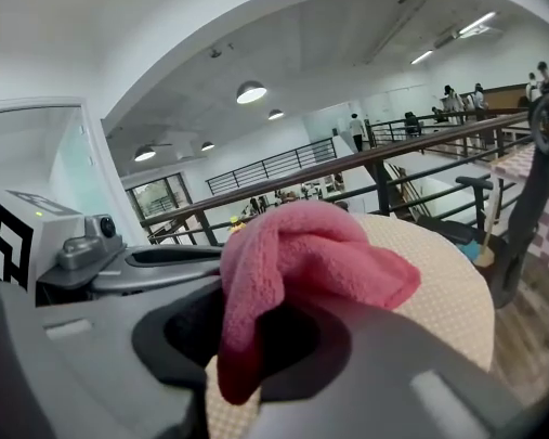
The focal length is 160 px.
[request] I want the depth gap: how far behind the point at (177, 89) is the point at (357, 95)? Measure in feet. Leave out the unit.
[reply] 7
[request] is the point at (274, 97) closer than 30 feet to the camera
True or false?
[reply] True.
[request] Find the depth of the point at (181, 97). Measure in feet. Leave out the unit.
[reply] 11
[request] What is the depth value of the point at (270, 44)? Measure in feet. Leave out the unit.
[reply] 9
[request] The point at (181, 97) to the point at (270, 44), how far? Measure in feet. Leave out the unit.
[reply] 9
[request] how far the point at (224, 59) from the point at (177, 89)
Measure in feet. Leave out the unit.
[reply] 5
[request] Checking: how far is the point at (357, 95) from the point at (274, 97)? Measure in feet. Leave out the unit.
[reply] 11
